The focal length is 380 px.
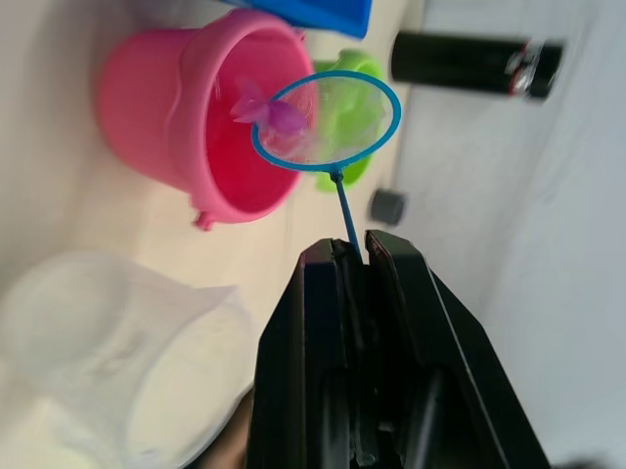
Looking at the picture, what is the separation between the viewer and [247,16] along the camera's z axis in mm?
173

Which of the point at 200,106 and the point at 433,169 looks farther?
the point at 433,169

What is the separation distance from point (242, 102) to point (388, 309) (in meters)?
0.16

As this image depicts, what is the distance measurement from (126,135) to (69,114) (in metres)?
0.03

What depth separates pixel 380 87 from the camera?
194 millimetres

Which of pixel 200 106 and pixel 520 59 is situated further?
pixel 520 59

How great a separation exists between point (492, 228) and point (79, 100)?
66.4 cm

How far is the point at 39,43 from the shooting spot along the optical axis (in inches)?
6.80

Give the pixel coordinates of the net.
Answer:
(328, 123)

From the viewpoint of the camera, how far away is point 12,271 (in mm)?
186

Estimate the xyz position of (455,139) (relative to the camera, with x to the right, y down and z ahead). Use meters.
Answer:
(0.244, -0.158, 0.654)

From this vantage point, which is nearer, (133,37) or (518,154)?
(133,37)

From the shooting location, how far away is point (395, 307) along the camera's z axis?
6.2 cm

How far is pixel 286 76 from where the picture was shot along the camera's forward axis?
210 mm

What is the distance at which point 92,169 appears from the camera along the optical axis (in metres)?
0.21

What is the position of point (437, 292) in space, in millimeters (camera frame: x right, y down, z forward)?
(21, 11, 66)

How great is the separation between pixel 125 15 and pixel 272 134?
10.6 cm

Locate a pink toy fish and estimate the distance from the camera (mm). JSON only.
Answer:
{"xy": [269, 111], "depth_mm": 187}

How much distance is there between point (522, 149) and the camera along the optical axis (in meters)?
0.62
